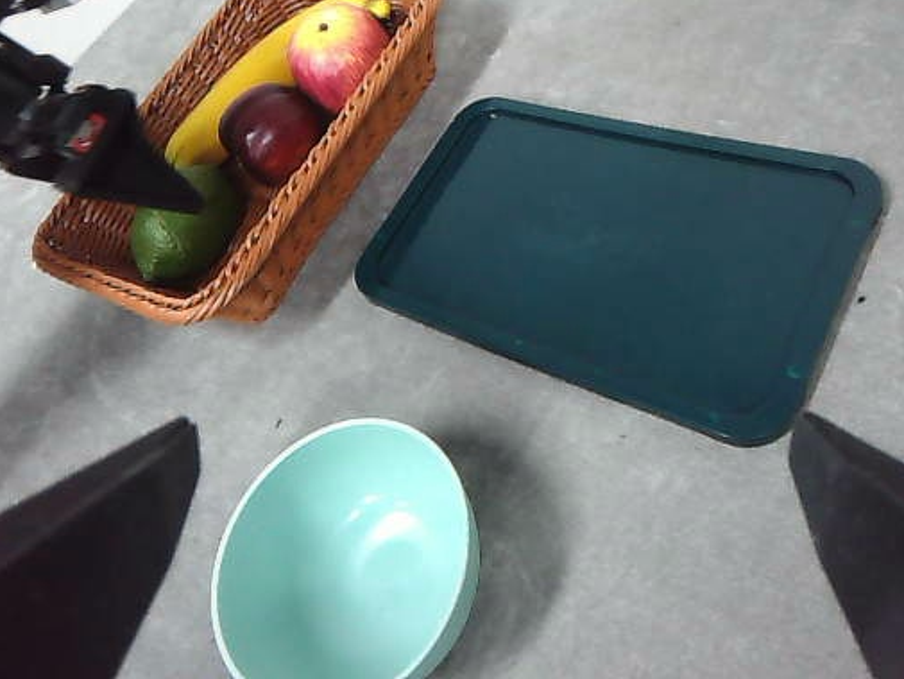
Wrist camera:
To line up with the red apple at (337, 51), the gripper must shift left.
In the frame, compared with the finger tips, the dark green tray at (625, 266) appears higher.
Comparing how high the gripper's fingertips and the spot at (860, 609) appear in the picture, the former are higher.
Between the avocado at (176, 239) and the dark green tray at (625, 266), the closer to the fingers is the dark green tray.
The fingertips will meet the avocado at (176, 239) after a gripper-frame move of 0.195 m to the left, 0.104 m down and 0.361 m forward.
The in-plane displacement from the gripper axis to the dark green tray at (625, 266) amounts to 0.070 m to the right and 0.094 m down.
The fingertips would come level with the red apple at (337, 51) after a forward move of 0.429 m.
